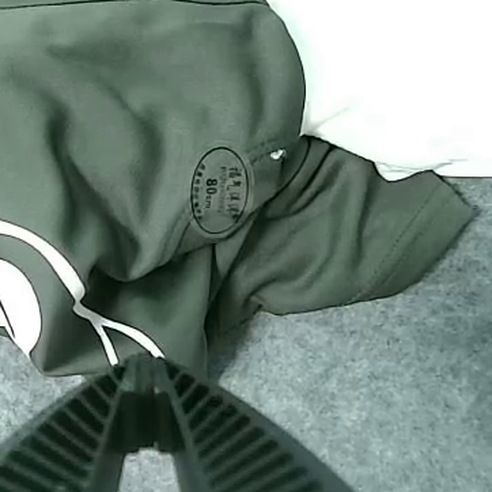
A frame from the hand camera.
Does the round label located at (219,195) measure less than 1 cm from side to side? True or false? False.
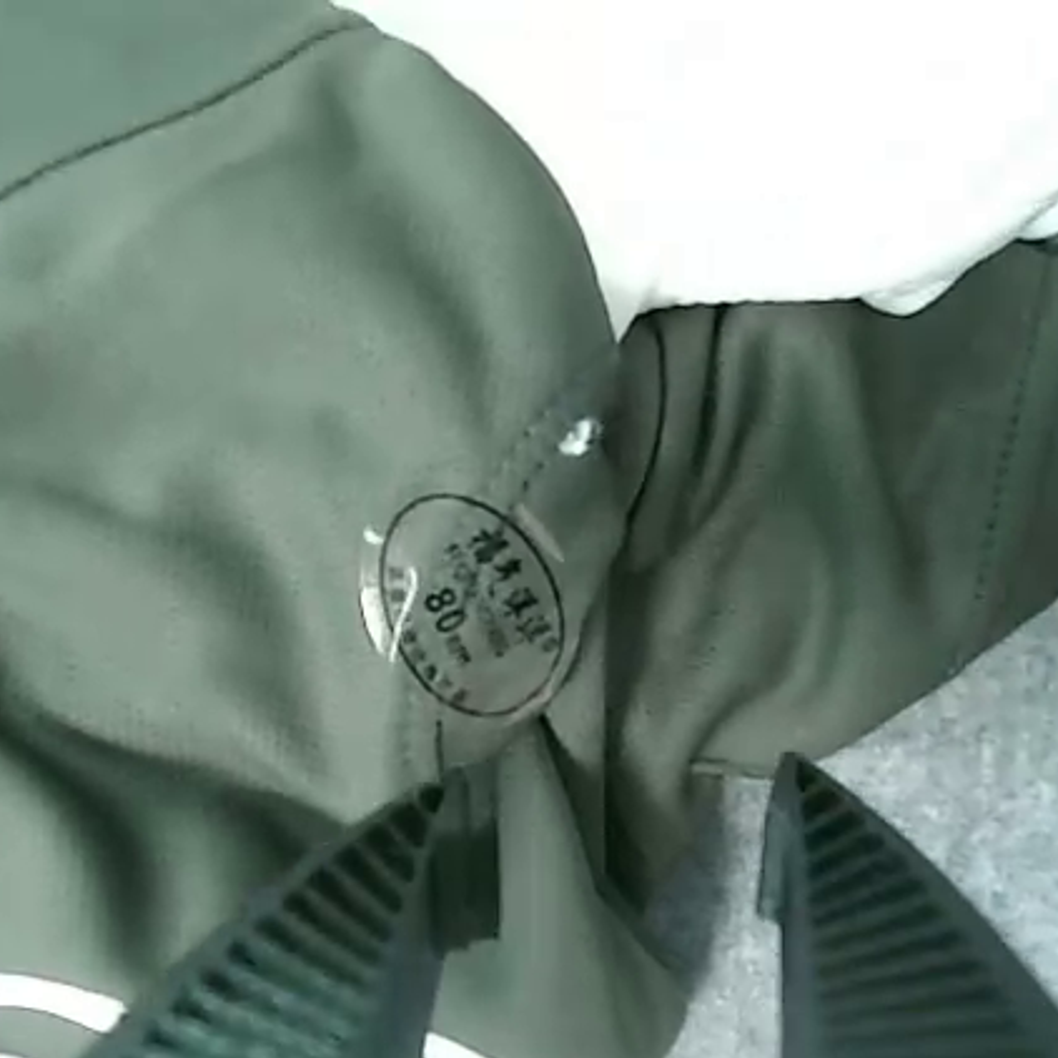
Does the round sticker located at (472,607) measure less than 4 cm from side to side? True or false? True.
